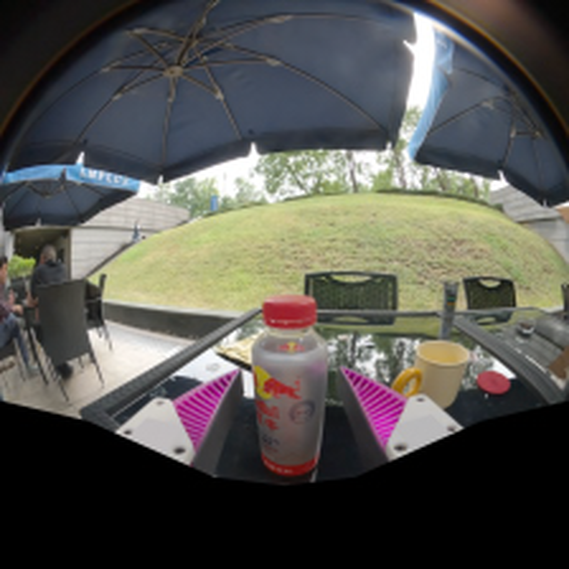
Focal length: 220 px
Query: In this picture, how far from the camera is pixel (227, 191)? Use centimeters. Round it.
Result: Around 539 centimeters.
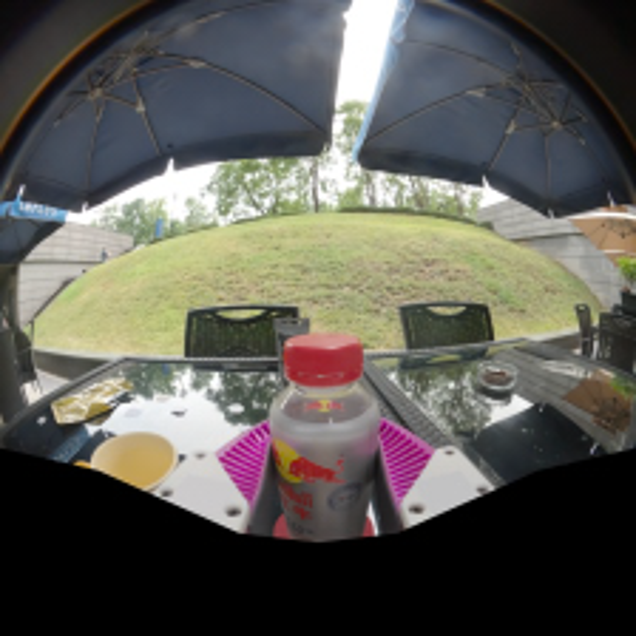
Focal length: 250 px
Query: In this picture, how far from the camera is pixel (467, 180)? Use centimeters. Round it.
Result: Around 160 centimeters.
